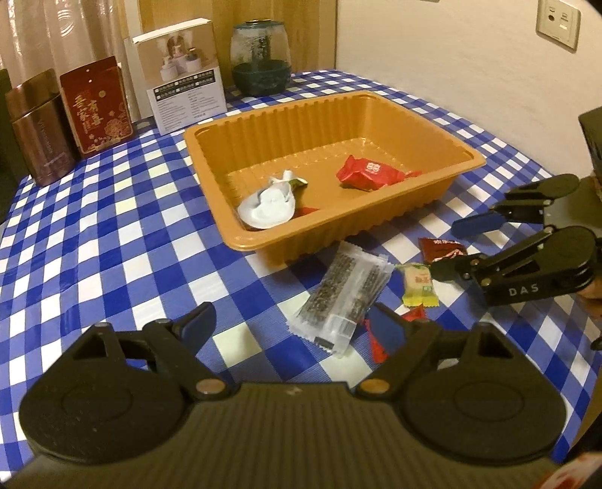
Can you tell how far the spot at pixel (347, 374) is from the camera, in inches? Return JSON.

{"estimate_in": 6.7}

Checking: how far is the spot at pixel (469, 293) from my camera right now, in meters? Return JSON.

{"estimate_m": 0.204}

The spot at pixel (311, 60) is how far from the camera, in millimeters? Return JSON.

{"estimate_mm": 655}

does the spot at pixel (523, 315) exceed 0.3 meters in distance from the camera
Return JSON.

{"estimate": false}

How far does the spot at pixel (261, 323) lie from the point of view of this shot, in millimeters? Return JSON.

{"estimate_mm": 200}

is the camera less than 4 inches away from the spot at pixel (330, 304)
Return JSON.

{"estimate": false}

